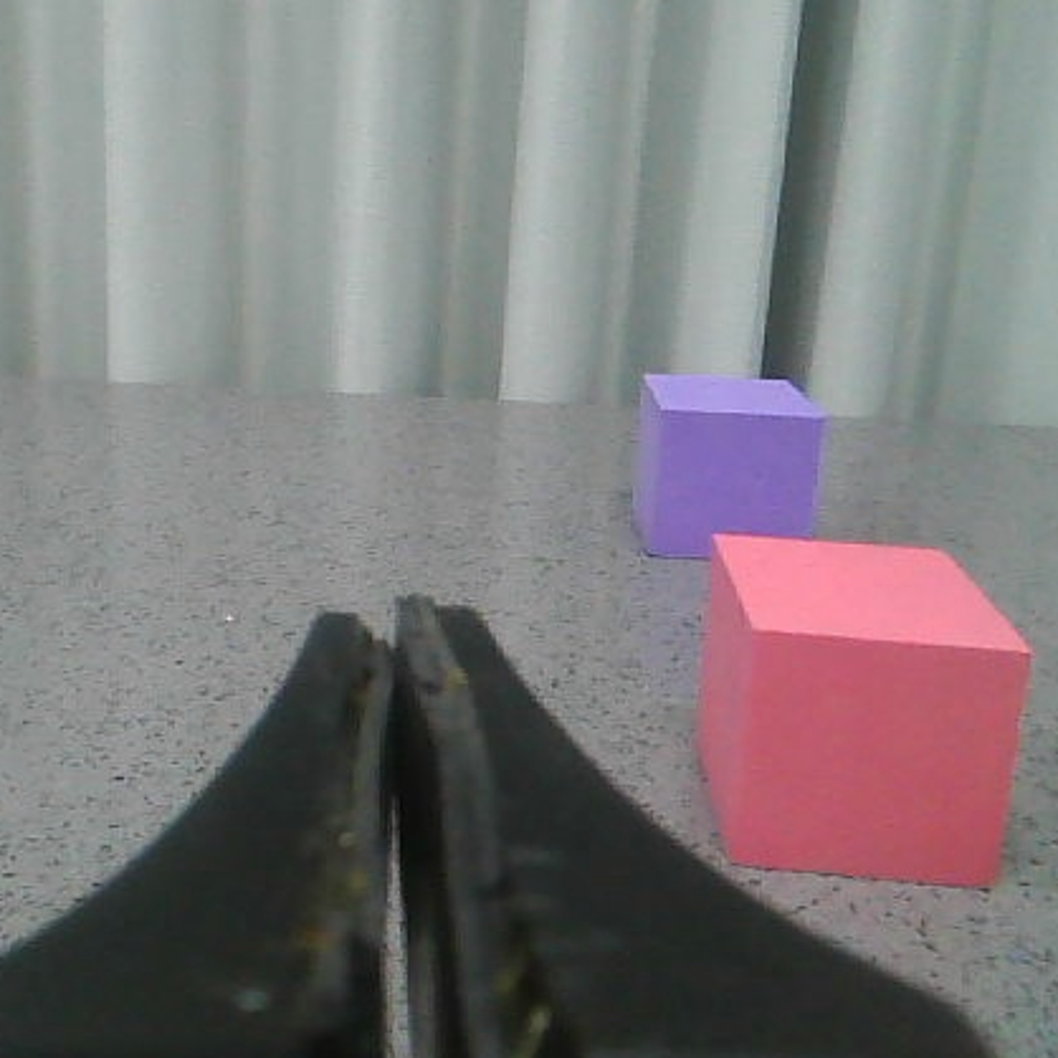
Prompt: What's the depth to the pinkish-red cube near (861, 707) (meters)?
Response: I'd say 0.280 m.

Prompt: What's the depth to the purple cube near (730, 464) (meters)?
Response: I'd say 0.474 m.

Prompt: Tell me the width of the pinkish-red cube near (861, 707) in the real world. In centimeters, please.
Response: 7.8 cm, roughly.

